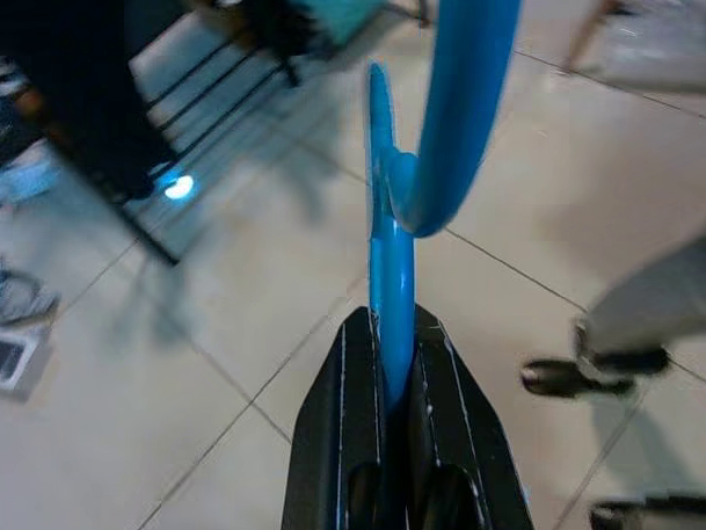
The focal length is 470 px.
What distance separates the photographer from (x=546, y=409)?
88.0 centimetres

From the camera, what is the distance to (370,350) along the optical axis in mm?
82

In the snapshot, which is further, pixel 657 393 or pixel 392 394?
pixel 657 393

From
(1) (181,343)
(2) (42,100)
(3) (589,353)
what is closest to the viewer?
(3) (589,353)

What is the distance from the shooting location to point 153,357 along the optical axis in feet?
3.429

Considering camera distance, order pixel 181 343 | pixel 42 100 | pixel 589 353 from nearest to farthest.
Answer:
pixel 589 353
pixel 42 100
pixel 181 343

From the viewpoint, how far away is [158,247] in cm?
111.2

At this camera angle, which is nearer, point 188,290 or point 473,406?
point 473,406

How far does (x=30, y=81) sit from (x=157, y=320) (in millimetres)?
539

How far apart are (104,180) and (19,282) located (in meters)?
0.413

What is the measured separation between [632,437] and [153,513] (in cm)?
89.5

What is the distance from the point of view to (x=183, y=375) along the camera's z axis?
3.337 ft

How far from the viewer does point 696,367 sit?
2.888 feet

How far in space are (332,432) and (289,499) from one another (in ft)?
0.038

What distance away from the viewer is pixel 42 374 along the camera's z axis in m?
1.071

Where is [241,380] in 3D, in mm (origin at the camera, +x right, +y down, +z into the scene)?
(-234, 244, 995)

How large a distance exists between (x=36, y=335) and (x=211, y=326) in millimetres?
423

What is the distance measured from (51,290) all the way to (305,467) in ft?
4.382

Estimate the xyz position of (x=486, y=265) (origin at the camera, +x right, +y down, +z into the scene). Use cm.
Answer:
(29.2, 0.0, 103.6)

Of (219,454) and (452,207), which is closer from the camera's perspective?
(452,207)

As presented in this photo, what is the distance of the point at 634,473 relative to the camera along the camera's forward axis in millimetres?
816

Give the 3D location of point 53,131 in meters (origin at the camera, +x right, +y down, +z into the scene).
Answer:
(-0.602, -0.268, 0.936)

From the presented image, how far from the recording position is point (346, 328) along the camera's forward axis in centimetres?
8.7
